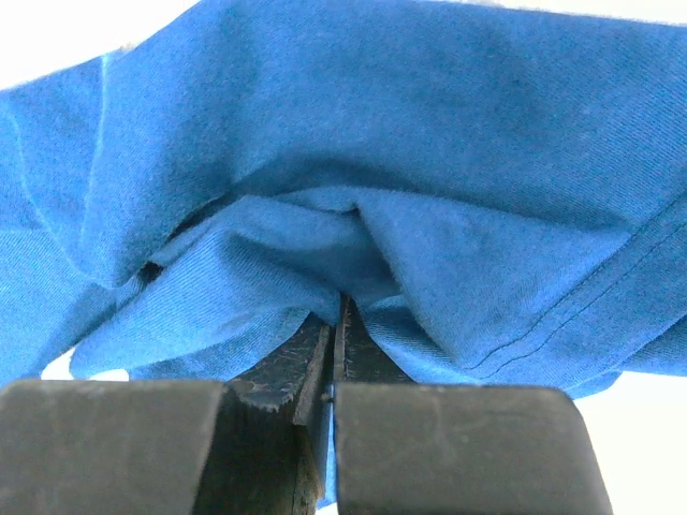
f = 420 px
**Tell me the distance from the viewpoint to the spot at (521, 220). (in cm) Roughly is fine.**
12 cm.

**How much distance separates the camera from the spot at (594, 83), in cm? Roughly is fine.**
10 cm.

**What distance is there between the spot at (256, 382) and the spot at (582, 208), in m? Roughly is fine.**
0.10 m.

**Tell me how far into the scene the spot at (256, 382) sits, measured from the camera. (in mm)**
76 mm.

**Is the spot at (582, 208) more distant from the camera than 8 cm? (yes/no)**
Yes.

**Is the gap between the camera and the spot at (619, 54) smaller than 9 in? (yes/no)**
Yes.

